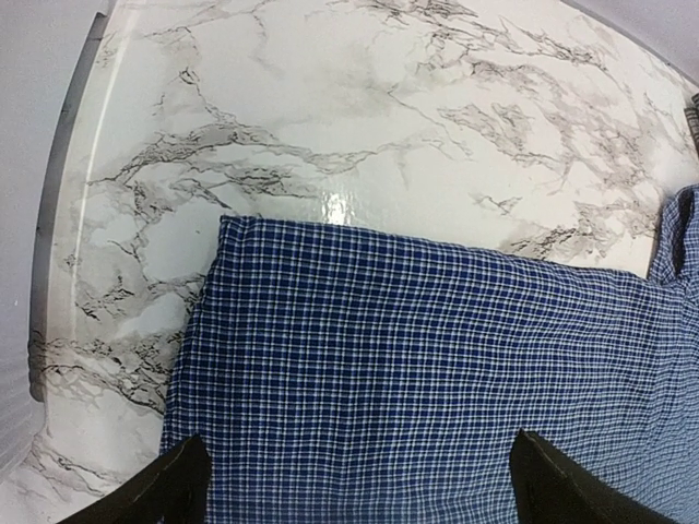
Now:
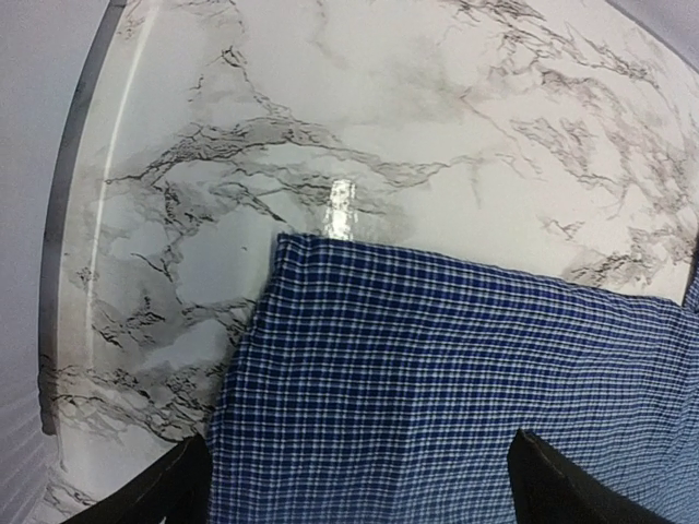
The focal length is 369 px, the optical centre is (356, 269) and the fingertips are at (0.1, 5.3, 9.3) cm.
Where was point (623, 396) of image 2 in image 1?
[584, 369]
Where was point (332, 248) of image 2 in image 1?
[265, 225]
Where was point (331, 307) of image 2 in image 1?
[267, 276]
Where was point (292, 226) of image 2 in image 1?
[236, 211]
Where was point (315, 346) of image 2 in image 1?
[256, 312]
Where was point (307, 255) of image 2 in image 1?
[245, 233]
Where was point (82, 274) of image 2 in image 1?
[68, 260]
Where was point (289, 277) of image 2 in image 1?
[229, 250]
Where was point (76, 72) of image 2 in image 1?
[62, 95]
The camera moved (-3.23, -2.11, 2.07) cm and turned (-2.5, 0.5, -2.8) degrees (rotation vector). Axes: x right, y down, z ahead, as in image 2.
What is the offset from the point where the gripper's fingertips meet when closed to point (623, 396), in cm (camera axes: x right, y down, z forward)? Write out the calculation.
In image 1: (584, 369)
Lens distortion: too large to triangulate
Estimated depth ≈ 20.1 cm
Right of the camera ≈ 18.7 cm
Down from the camera ≈ 8.9 cm
Offset = (right, down, depth) - fingertips = (18.7, 8.9, 20.1) - (0.1, 5.3, 9.3) = (18.6, 3.6, 10.8) cm
Between the fingers? no
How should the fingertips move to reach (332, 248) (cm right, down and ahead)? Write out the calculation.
In image 1: (265, 225)
Lens distortion: small
Corrected for the turn = (265, 225) rotated by (2.5, -0.5, 2.8) degrees = (264, 204)
Disparity in x = 264 - 332 = -68 px
Pixels from centre = 264 - 356 = -92 px
Depth = (focal length × move right - pixels from centre × move ahead) / disparity = (369 × (-3.23) - (-92) × 2.07) / (-68) = (-1191.87 - (-190.44)) / (-68) = -1001.43 / (-68) = 14.7 cm
Right of the camera = (x - centre x) × depth / focal length = (332 - 356) × 14.7 / 369 = -1.0 cm
Down from the camera = (y - centre y) × depth / focal length = (248 - 269) × 14.7 / 369 = -0.8 cm
Offset = (right, down, depth) - fingertips = (-1.0, -0.8, 14.7) - (0.1, 5.3, 9.3) = (-1.1, -6.1, 5.4) cm
Between the fingers? no
